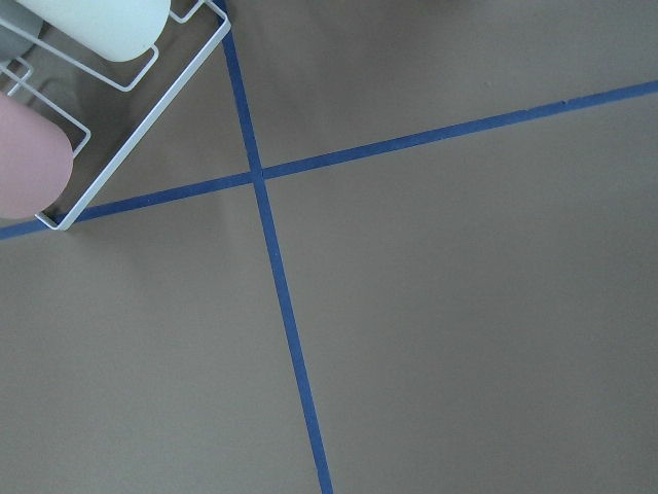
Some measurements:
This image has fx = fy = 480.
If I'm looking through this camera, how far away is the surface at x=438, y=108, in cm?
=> 40.4 centimetres
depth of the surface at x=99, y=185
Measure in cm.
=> 40.0 centimetres
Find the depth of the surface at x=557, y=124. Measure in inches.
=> 15.9 inches
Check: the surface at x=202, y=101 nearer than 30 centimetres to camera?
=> no
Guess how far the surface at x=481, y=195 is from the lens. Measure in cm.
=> 40.4 centimetres
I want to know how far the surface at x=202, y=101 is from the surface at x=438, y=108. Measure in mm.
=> 200 millimetres
